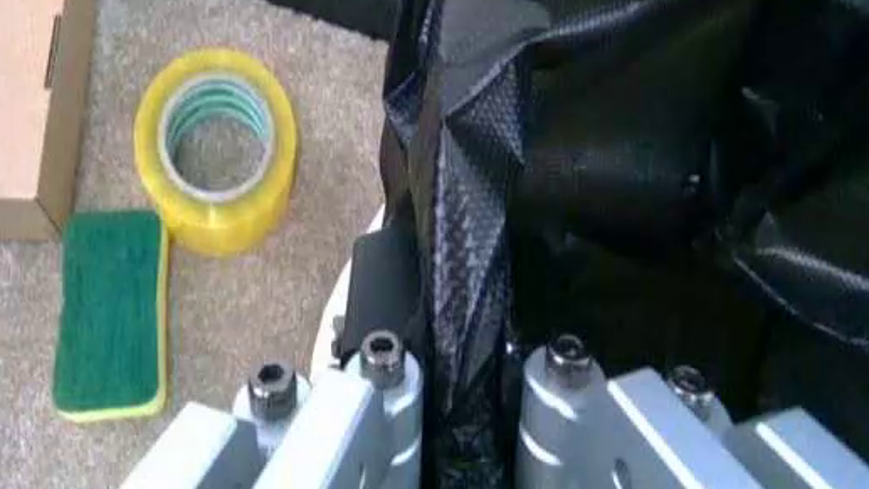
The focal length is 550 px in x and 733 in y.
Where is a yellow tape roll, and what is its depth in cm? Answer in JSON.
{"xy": [202, 84], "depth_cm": 43.8}
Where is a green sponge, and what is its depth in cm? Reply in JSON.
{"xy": [113, 330], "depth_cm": 37.2}
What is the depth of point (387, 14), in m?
0.498
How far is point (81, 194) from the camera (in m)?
0.422
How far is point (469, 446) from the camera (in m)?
0.095
